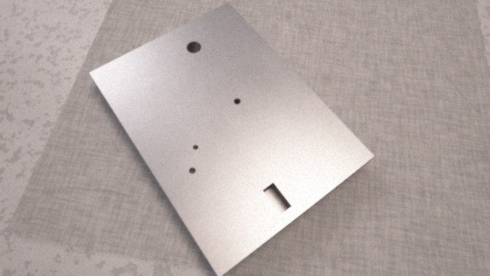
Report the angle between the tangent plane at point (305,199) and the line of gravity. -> roughly 90°
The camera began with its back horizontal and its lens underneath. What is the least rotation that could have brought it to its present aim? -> roughly 24°
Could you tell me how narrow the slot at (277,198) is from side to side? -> roughly 1 cm
